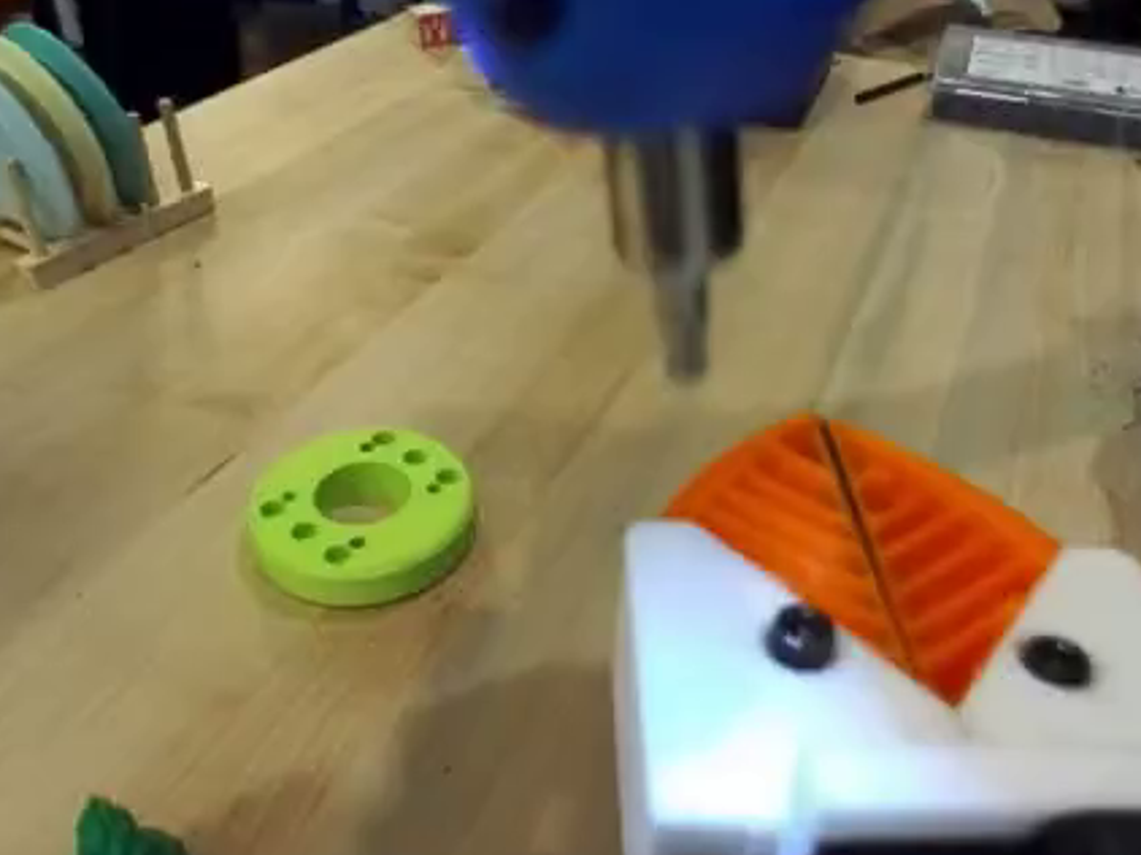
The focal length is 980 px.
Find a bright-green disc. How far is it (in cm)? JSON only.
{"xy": [360, 504], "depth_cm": 41.0}
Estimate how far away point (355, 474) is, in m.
0.408
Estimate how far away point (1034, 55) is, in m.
0.844
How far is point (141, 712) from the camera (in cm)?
33.0
